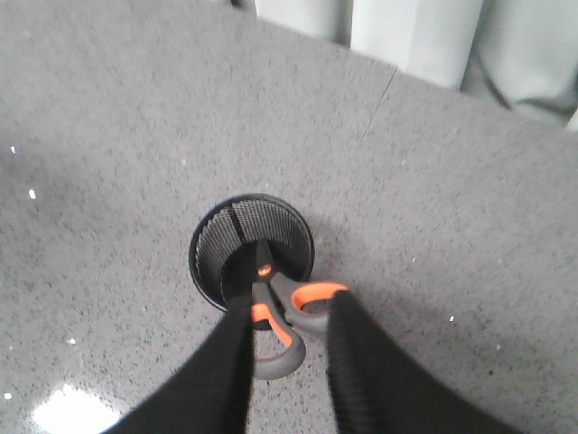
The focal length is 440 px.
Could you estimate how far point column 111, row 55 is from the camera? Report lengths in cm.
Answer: Maybe 50.6cm.
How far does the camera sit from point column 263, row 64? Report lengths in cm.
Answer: The depth is 49.4cm.
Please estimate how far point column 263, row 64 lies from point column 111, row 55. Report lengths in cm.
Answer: Around 17.4cm, point to point.
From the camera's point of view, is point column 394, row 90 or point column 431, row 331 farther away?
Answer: point column 394, row 90
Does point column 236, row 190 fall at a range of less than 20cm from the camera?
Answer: nope
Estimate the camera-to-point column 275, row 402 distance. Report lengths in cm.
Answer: Its depth is about 35.9cm.
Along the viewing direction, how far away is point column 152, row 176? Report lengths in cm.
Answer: The depth is 44.4cm.
